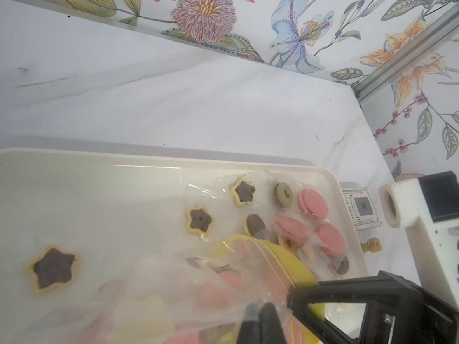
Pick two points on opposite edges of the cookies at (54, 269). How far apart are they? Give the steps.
True span ≈ 2.5 cm
Edges: (47, 250), (61, 284)
Apparent span = √((61 - 47)² + (284 - 250)²) = 37 px
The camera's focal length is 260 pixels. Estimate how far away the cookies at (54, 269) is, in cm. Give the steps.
Distance = focal length · true span / apparent span = 260 · 2.5 / 37 = 17.6 cm
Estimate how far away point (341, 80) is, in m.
0.647
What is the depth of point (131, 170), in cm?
23.7
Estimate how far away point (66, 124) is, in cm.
23.2
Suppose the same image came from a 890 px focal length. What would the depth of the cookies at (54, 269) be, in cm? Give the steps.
Distance = focal length · true span / apparent span = 890 · 2.5 / 37 = 60.1 cm
